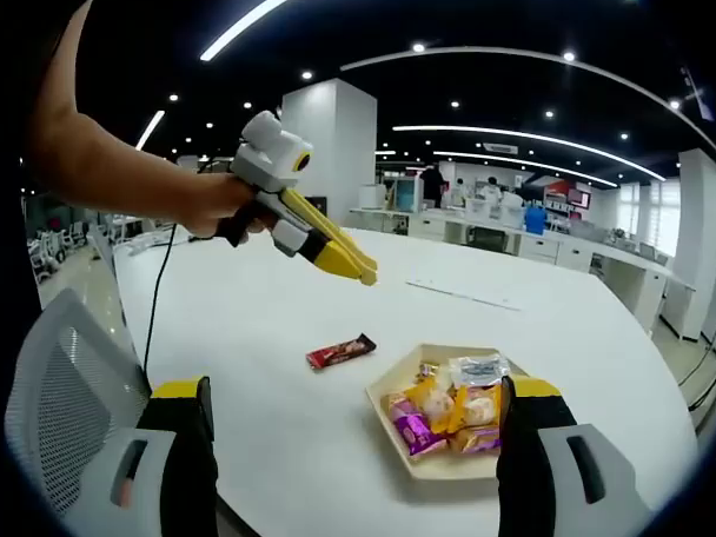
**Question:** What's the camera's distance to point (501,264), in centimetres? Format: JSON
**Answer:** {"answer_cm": 84.4}

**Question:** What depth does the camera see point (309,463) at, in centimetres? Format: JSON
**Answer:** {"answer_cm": 17.2}

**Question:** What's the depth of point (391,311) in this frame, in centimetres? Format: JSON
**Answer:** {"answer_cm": 47.9}

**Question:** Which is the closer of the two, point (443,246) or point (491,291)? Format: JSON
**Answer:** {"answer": "point (491,291)"}

